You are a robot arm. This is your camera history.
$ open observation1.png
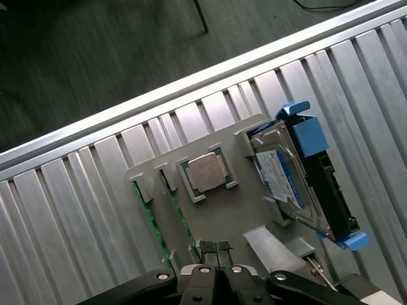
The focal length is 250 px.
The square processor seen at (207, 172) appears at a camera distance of 32.2 centimeters.
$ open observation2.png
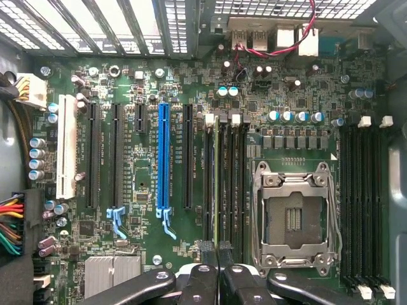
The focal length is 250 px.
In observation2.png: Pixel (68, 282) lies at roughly 21.4 centimeters from the camera.
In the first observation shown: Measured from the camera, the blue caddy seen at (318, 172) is 19.1 centimeters away.
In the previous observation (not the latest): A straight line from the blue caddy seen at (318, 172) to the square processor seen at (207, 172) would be 15.6 centimeters long.
